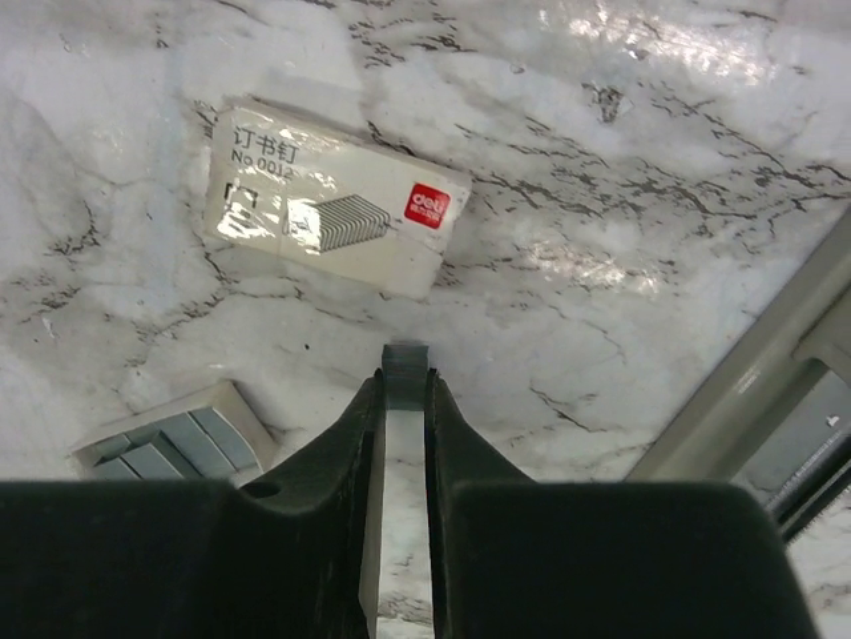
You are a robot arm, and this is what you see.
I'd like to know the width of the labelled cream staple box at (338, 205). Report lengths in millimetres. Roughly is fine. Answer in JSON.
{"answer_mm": 30}
